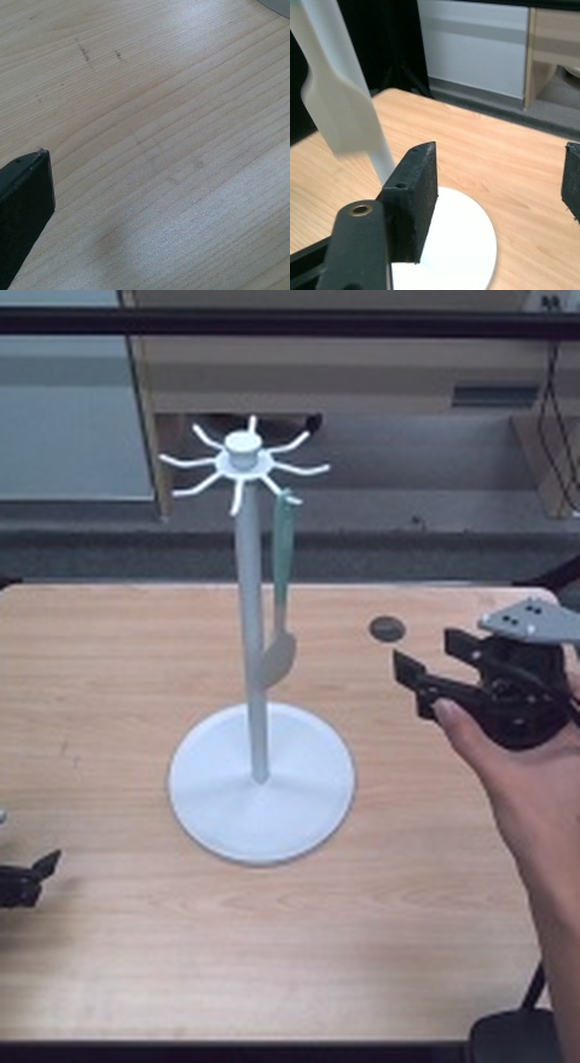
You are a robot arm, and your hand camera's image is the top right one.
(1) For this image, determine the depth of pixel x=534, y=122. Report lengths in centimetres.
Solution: 155 cm.
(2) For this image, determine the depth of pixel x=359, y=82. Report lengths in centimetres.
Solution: 19 cm.
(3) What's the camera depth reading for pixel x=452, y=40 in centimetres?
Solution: 168 cm.
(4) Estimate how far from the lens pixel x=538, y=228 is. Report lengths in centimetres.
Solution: 35 cm.
